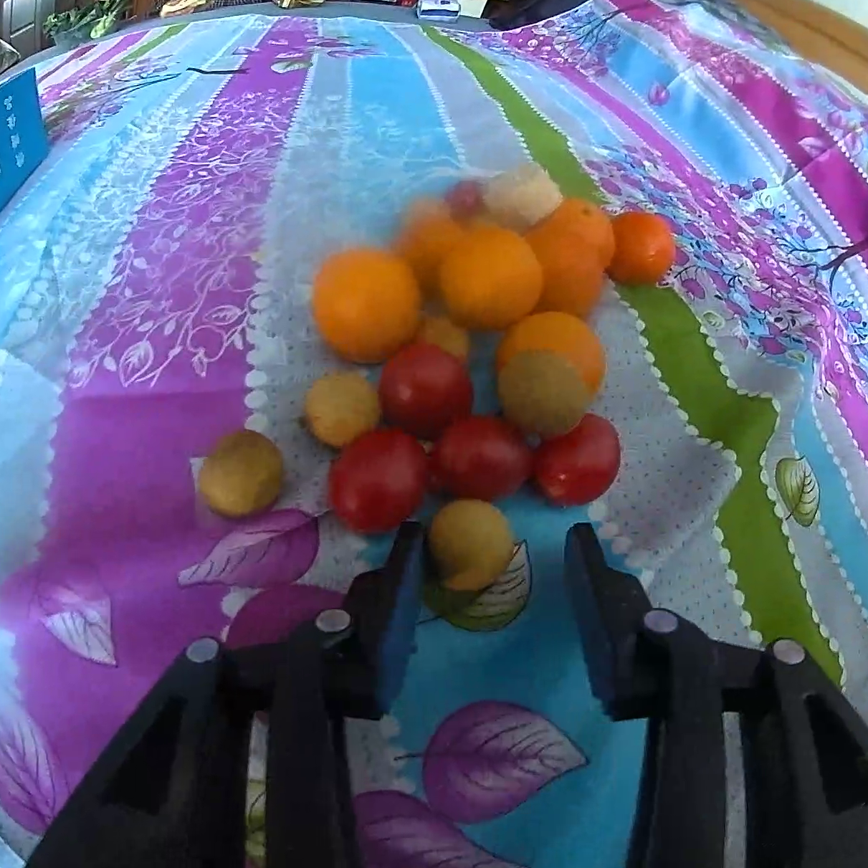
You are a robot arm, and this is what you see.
Question: What's the small round yellow-tan fruit's width? No need to be exact. Tell me briefly.
Answer: Roughly 2 cm.

